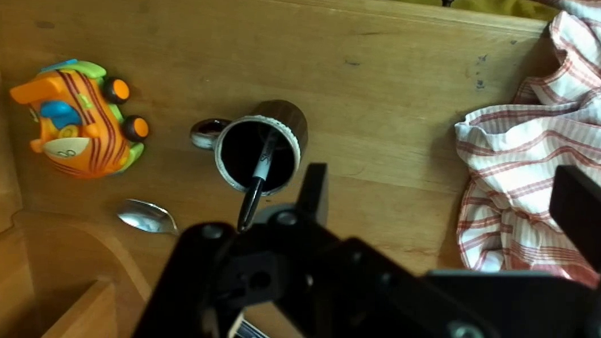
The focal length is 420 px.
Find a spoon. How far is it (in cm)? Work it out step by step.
Location: (147, 216)
Opposite edges: (145, 231), (152, 203)
Size in pixels = √((152 - 145)² + (231 - 203)²) = 29 px
True size ≈ 3.5 cm
Depth = focal length × true size / size in pixels = 420 × 3.5 / 29 = 50.7 cm
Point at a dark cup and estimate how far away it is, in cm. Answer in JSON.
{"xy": [292, 122], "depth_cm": 38.2}
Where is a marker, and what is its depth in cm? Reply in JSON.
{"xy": [258, 179], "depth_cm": 37.1}
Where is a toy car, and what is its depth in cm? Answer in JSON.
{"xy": [86, 122], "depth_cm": 40.2}
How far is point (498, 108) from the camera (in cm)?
41.2
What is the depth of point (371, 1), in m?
0.400
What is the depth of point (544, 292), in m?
0.090
